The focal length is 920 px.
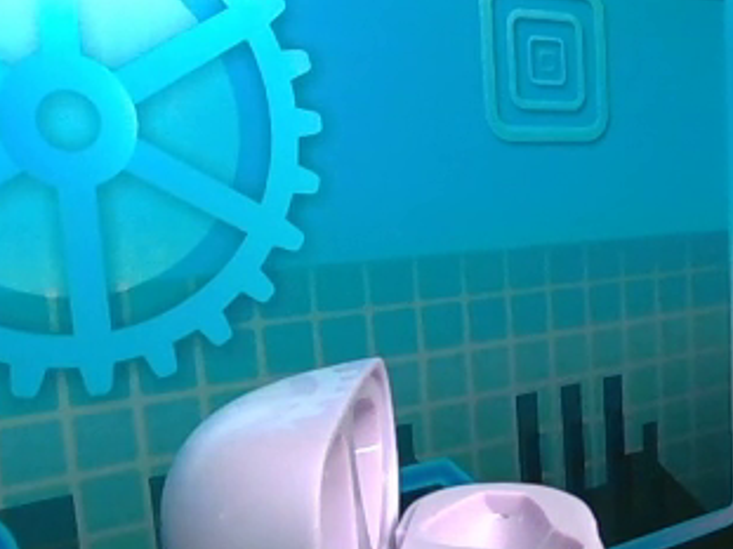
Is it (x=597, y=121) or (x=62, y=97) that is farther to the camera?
(x=597, y=121)

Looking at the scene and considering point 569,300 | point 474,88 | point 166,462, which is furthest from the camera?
point 569,300

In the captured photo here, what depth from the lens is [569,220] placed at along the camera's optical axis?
2.216 feet

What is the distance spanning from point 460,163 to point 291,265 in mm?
142

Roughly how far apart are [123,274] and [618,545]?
43.5 centimetres

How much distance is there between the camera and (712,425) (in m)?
0.753

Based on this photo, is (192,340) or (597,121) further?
(597,121)

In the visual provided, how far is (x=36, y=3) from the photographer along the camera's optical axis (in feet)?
1.661

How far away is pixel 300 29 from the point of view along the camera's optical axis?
0.575 metres

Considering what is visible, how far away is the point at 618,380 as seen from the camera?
0.702 meters

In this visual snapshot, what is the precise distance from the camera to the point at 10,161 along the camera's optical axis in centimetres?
50.0

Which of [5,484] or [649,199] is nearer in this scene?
[5,484]

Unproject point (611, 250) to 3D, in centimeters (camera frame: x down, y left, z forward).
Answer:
(-1.8, -18.9, 69.5)

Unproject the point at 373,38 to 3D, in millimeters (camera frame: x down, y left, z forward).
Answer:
(-149, -6, 598)

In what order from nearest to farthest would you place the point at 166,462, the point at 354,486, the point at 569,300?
the point at 354,486
the point at 166,462
the point at 569,300

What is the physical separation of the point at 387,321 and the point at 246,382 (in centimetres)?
10.2

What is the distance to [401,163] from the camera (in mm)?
608

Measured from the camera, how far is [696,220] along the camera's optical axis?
738mm

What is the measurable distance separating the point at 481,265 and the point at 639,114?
0.627ft

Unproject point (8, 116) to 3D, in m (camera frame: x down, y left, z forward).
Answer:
(-0.079, 0.180, 0.499)

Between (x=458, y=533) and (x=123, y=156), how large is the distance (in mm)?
470

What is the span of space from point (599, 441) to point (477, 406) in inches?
4.83

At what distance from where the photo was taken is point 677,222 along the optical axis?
2.386ft
